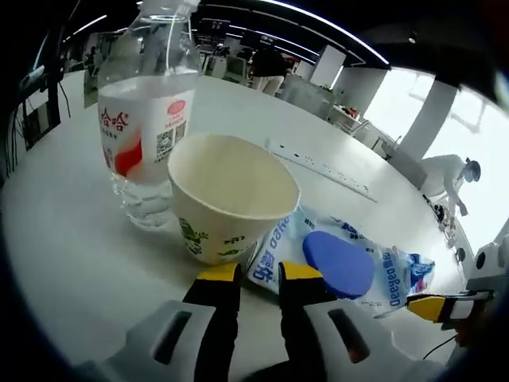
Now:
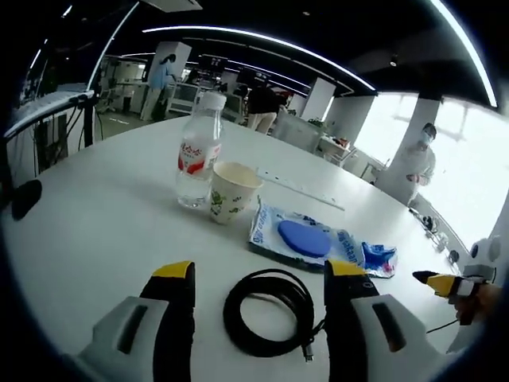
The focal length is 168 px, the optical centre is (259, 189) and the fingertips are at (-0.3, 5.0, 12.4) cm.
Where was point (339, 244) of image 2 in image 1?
[383, 273]
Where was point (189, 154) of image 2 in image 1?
[109, 131]
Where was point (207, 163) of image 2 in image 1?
[151, 146]
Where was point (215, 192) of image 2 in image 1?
[182, 220]
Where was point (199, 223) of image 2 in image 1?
[166, 262]
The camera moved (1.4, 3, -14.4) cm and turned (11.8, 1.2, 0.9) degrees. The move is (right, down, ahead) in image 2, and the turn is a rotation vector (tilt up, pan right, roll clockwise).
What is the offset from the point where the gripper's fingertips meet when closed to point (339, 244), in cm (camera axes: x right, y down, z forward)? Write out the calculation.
Match in image 1: (383, 273)
Lens distortion: too large to triangulate
Estimated depth: about 29.0 cm
Right of the camera: about 15.8 cm
Down from the camera: about 10.9 cm
From the fingertips = (right, down, depth) - fingertips = (15.8, 10.9, 29.0) - (-0.3, 5.0, 12.4) = (16.1, 5.9, 16.6) cm
Is that point where the fingertips would close? no
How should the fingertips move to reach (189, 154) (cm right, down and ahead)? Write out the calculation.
Match in image 1: (109, 131)
Lens distortion: too large to triangulate
Estimated depth: about 20.6 cm
Right of the camera: about -9.3 cm
Down from the camera: about -4.5 cm
From the fingertips = (right, down, depth) - fingertips = (-9.3, -4.5, 20.6) - (-0.3, 5.0, 12.4) = (-9.0, -9.5, 8.2) cm
Is that point where the fingertips would close? no
